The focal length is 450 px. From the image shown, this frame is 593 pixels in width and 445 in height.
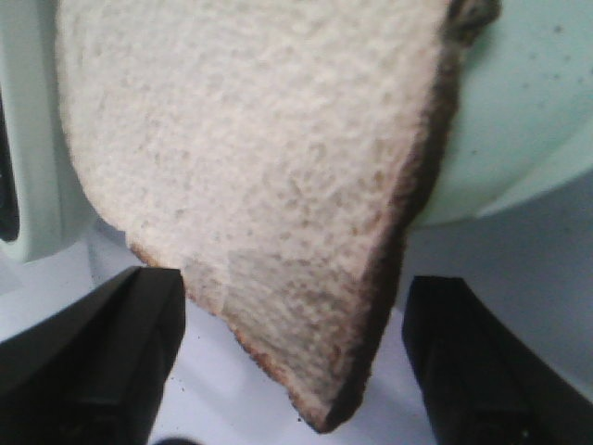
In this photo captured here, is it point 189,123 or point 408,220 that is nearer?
point 408,220

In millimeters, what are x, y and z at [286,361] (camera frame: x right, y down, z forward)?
(-3, 42, 120)

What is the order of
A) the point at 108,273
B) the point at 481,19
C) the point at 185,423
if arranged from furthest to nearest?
the point at 108,273 → the point at 185,423 → the point at 481,19

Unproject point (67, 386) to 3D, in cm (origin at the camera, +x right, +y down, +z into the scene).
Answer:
(-3.7, 2.9, 7.3)

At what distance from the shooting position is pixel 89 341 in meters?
0.081

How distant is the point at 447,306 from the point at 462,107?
0.048m

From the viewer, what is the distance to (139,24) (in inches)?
5.38

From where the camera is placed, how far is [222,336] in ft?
0.699

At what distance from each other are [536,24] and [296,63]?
52 mm

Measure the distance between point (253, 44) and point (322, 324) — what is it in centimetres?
6.9

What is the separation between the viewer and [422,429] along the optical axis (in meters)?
0.151

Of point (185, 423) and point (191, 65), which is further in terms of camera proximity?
point (185, 423)

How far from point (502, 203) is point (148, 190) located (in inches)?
4.20

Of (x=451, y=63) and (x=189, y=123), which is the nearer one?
(x=451, y=63)

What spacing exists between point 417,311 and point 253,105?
62 millimetres

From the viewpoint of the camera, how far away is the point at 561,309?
11.4 centimetres

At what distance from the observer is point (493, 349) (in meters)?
0.084

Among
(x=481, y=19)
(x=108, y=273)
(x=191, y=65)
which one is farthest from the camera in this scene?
(x=108, y=273)

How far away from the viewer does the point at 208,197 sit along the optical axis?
0.130m

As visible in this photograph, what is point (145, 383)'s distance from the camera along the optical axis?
0.084 m

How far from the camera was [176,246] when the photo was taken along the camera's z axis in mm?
145

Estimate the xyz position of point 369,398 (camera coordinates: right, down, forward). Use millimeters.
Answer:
(26, 70, 163)

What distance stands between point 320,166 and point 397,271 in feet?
0.094
